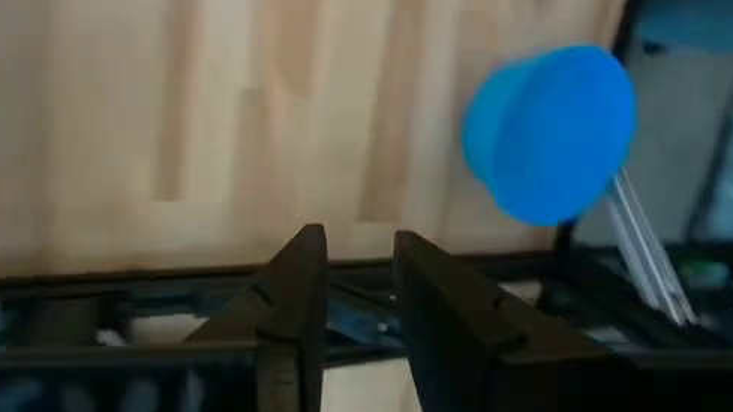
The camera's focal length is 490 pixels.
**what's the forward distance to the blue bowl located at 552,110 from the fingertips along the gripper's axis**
~239 millimeters

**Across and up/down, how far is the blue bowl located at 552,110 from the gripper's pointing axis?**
Right by 152 millimeters / down by 25 millimeters

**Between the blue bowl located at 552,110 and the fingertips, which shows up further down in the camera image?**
The fingertips

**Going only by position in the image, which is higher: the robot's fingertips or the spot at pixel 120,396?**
The robot's fingertips

